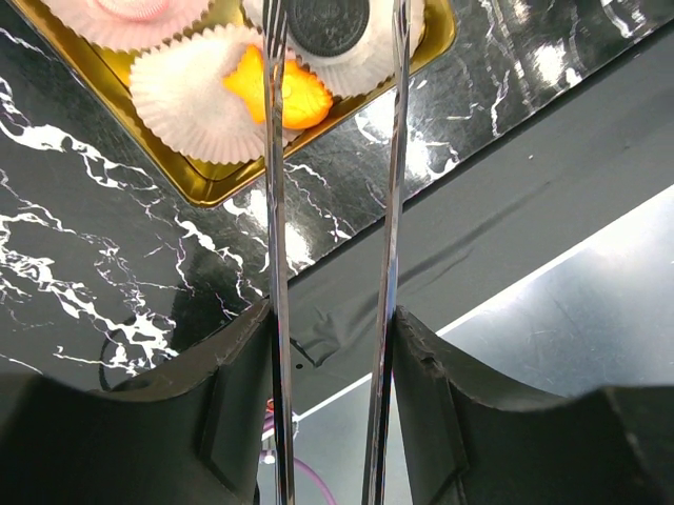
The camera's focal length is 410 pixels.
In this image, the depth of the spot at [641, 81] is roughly 0.289 m.
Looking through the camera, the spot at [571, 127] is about 0.297 m away.
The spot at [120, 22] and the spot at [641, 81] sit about 0.338 m from each other.
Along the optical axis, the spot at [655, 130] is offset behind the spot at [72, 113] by 0.068 m.
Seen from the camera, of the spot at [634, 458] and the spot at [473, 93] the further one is the spot at [473, 93].
